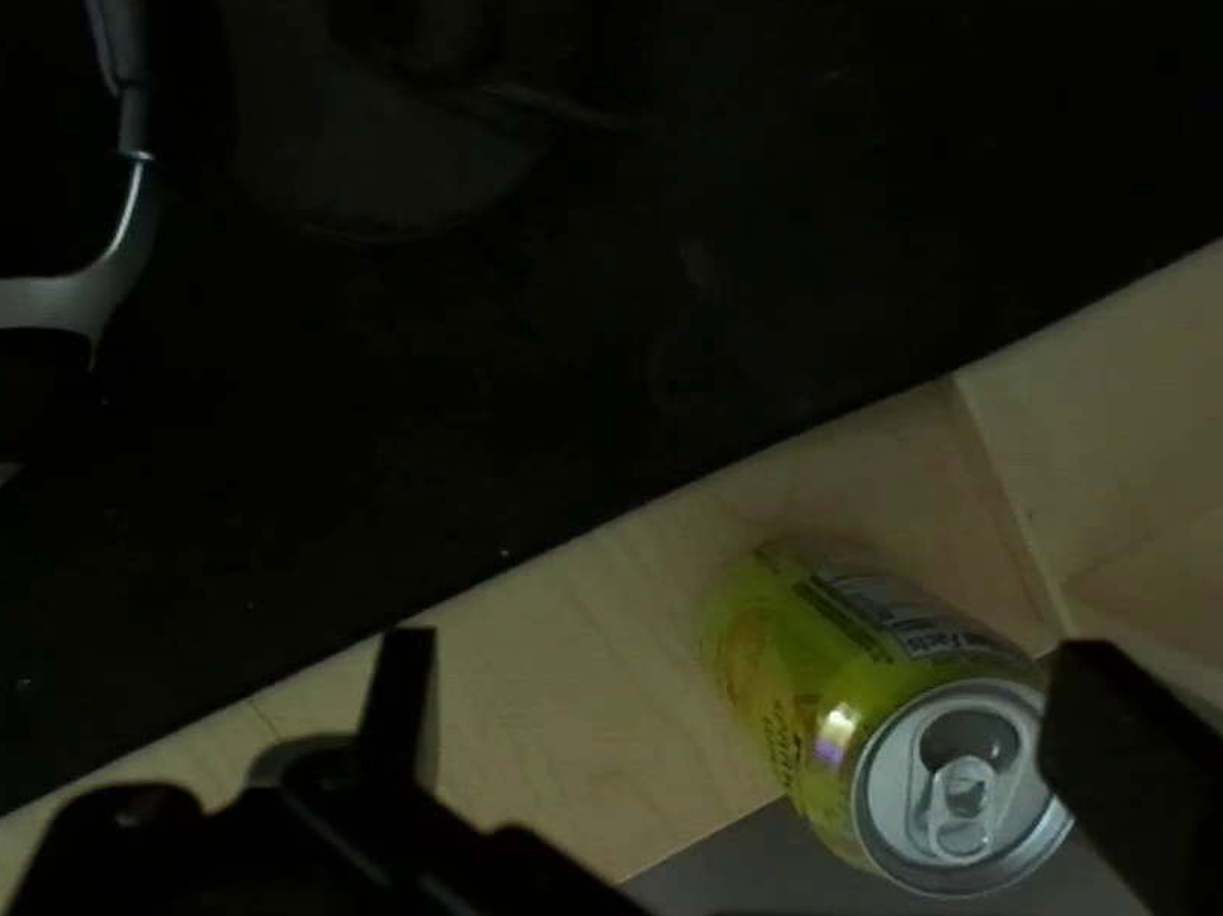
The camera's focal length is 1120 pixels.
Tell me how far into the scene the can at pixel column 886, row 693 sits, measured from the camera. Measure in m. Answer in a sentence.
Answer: Seen from the camera, the can at pixel column 886, row 693 lies at a depth of 0.24 m.
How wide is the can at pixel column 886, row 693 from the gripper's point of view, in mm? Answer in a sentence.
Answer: Side to side, the width of the can at pixel column 886, row 693 is about 61 mm.
